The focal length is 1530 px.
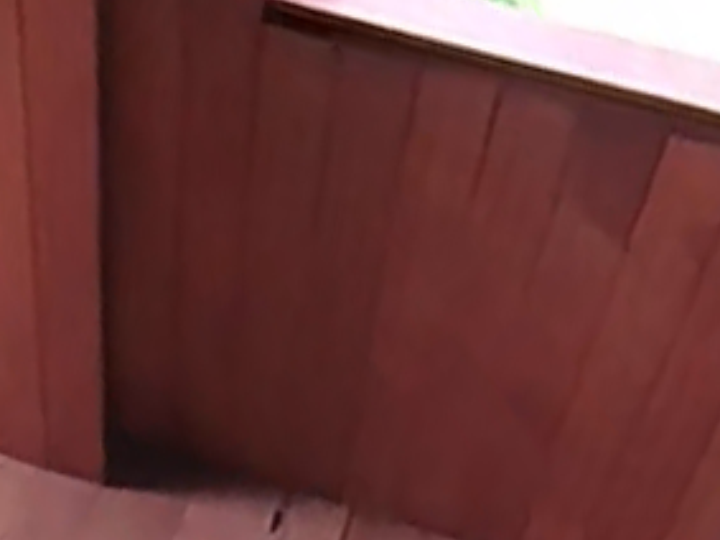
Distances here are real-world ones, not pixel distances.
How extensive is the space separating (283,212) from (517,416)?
0.30 m

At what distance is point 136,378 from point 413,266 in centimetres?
33.3

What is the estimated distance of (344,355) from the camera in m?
1.47

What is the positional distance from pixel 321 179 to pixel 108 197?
0.748ft

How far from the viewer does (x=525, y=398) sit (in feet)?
4.74

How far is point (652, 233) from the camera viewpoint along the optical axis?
1.25m

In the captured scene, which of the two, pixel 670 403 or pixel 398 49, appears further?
pixel 670 403

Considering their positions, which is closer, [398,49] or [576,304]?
[398,49]

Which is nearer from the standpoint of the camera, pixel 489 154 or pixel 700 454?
pixel 489 154

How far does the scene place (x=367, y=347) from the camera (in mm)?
1453

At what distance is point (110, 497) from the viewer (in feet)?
5.14

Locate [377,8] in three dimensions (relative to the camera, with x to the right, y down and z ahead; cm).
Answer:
(1.3, -20.1, 118.5)

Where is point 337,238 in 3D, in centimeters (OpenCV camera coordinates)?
(-2.1, -2.9, 138.2)

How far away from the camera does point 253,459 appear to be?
157.0 cm

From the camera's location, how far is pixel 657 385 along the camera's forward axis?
4.470 ft

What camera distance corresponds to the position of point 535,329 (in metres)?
1.37

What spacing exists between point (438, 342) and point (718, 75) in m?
0.37

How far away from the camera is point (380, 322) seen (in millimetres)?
1431

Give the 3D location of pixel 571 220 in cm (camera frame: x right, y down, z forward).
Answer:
(17.5, -4.1, 127.8)

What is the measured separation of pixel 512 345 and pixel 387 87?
11.59 inches

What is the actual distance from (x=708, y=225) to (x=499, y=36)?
23.0cm
